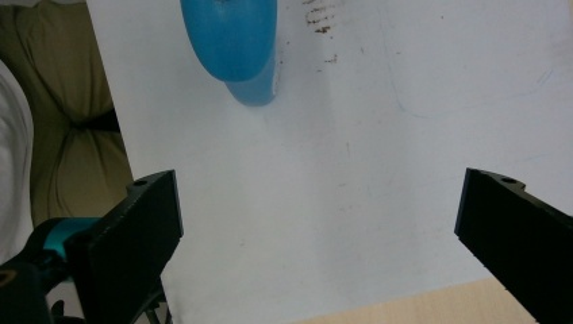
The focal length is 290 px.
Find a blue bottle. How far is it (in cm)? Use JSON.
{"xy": [231, 24], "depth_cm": 15.2}
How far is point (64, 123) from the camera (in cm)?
46.3
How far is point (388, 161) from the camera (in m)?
0.323
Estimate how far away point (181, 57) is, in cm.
31.5
